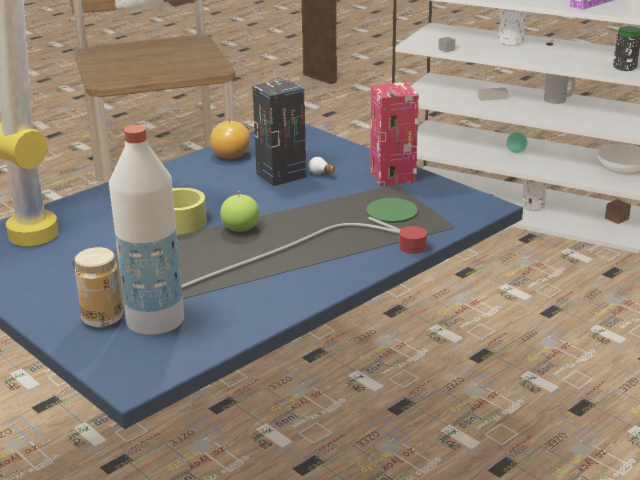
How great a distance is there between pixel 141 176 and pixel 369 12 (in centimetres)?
397.9

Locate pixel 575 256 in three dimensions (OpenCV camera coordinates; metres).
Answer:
(0.735, 0.047, 2.944)

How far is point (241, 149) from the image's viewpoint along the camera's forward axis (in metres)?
2.07

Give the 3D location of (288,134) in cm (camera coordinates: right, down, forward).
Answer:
(-6.0, -20.1, 195.0)

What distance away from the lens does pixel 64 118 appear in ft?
13.03

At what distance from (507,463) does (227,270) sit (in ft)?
2.76

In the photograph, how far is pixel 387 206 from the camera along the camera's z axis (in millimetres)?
1884

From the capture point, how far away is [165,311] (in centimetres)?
151.5

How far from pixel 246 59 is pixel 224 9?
0.84 m

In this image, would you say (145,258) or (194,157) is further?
(194,157)

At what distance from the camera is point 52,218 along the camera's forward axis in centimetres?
179.6

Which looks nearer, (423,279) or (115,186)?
(115,186)

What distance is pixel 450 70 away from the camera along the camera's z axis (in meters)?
4.40

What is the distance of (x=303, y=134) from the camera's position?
1968 millimetres

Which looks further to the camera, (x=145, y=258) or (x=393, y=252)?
(x=393, y=252)

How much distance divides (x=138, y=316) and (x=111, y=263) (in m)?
0.09

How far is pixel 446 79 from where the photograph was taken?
3271 millimetres
